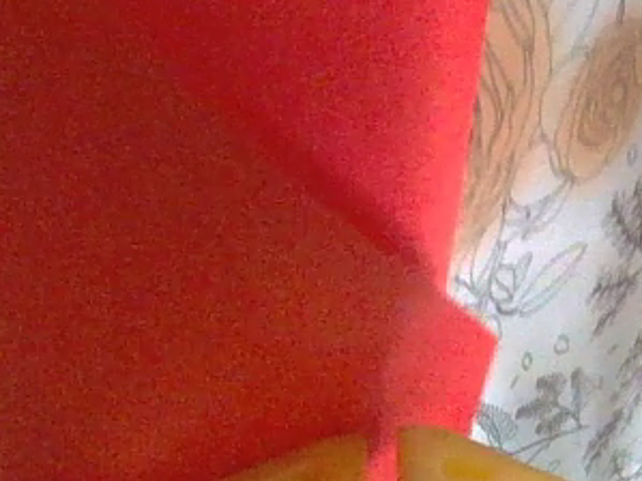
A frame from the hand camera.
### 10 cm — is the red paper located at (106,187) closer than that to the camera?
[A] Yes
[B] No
[A] Yes

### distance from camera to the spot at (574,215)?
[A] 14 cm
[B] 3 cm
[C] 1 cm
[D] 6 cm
[A] 14 cm

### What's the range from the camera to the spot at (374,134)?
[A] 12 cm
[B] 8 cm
[B] 8 cm

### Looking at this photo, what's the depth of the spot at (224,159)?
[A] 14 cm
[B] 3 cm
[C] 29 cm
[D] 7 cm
[D] 7 cm

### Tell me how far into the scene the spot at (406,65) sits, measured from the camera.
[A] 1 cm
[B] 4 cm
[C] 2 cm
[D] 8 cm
[D] 8 cm

